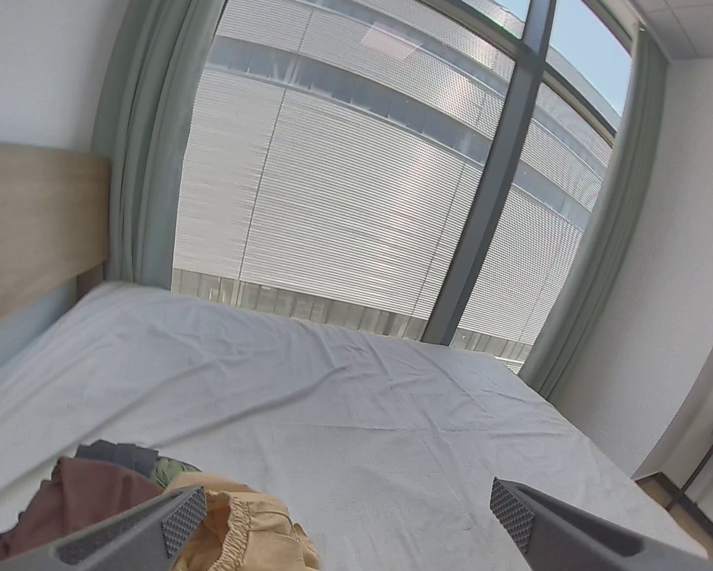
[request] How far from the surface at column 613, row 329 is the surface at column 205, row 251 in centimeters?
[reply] Straight line: 237.4 centimetres.
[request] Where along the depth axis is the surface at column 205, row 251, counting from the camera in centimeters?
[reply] 122.7 centimetres from the camera.
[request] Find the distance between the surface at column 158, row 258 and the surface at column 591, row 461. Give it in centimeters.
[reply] Just about 180.9 centimetres.
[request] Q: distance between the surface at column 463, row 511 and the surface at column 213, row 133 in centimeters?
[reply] roughly 149.2 centimetres
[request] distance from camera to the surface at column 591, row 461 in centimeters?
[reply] I'd say 83.4 centimetres.
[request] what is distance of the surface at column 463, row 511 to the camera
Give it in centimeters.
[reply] Looks like 51.5 centimetres.
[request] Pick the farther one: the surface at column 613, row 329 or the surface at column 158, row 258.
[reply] The surface at column 613, row 329 is deeper.
